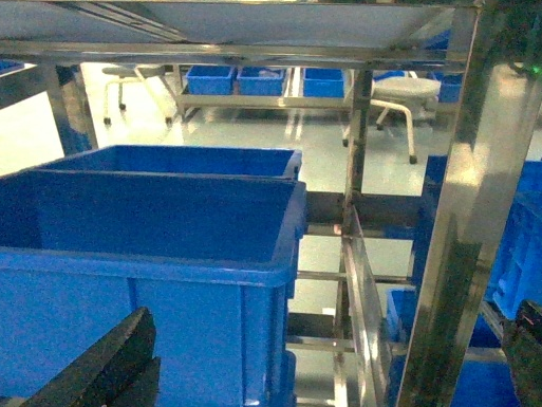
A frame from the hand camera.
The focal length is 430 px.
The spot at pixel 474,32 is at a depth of nineteen centimetres.
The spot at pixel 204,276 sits thirty-five centimetres from the camera.
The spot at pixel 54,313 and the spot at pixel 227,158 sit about sixty-six centimetres from each other.
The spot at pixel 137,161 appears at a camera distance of one hundred six centimetres.
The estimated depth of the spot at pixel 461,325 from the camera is twenty-six centimetres.
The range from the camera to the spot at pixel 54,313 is forty centimetres.
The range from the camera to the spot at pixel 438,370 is twenty-eight centimetres.
